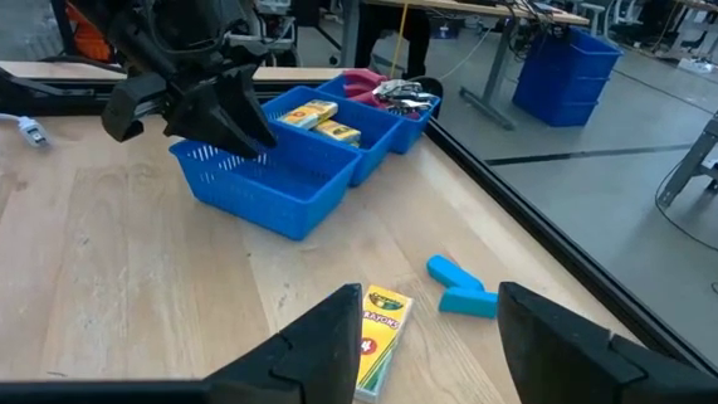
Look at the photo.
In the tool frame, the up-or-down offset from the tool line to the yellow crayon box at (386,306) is 11.8 centimetres down.
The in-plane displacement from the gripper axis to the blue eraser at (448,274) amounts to 4.1 centimetres right and 11.5 centimetres down.
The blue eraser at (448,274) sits 26.6 centimetres from the gripper's fingertips.
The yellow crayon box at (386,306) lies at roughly 32.6 centimetres from the camera.
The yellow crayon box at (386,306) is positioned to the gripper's left.
